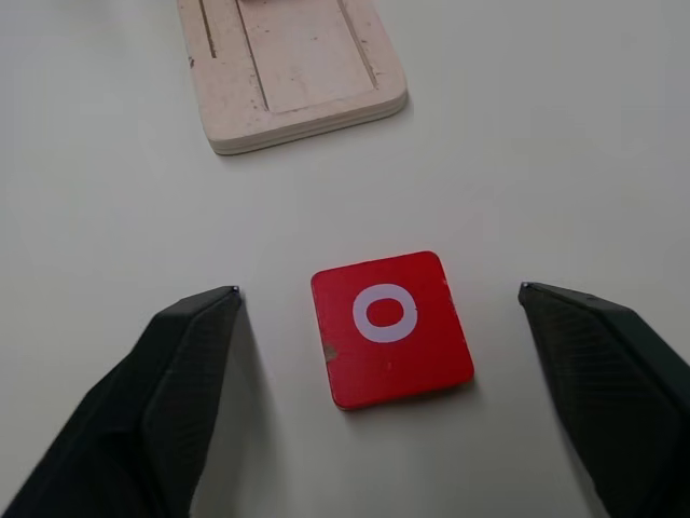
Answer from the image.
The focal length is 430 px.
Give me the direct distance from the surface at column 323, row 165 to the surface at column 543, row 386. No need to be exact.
approximately 3 in
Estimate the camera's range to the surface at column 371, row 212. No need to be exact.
approximately 4 in
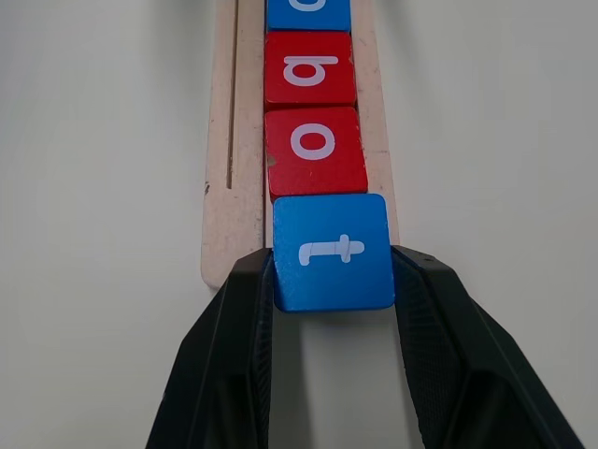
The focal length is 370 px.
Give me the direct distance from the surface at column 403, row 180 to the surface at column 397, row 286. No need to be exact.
approximately 2 in
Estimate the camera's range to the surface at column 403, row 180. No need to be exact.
approximately 5 in
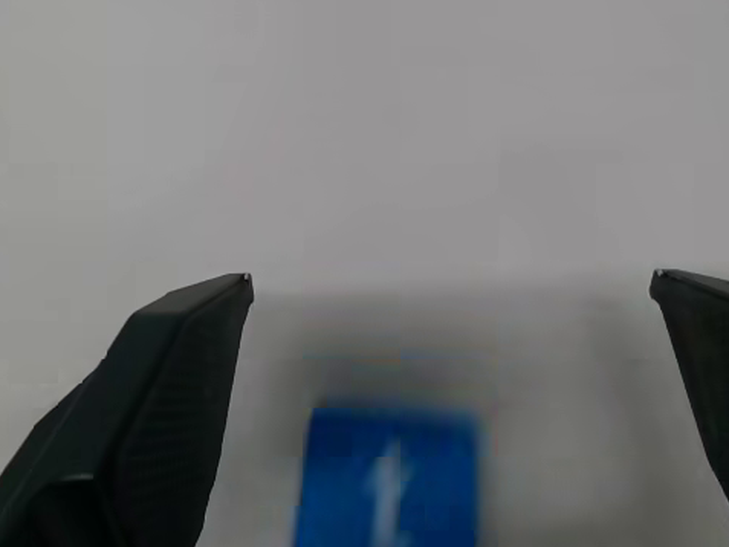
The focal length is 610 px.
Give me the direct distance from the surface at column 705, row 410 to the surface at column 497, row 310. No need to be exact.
approximately 2 in
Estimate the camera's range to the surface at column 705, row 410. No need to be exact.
approximately 3 in
